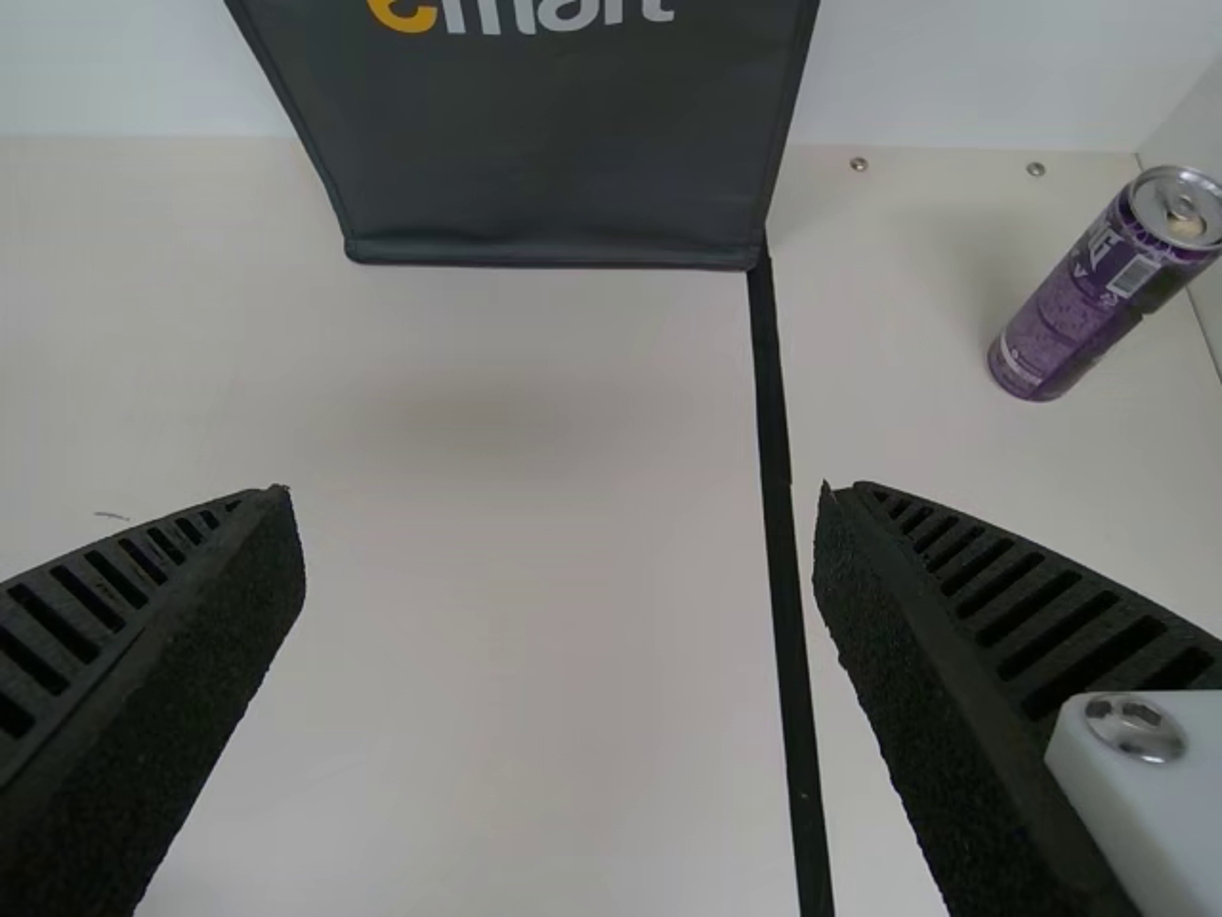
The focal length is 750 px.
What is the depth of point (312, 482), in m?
0.46
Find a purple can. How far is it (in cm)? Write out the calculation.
Pixel: (1100, 295)
Edges: (1075, 243), (1141, 320)
Apparent size = √((1141 − 1075)² + (320 − 243)²) = 101 px
Real size ≈ 5.5 cm
Distance = focal length × real size ÷ apparent size = 750 × 5.5 ÷ 101 = 40.8 cm
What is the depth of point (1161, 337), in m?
0.52
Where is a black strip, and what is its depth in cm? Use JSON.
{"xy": [779, 478], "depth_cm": 47.0}
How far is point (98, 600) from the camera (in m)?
0.08
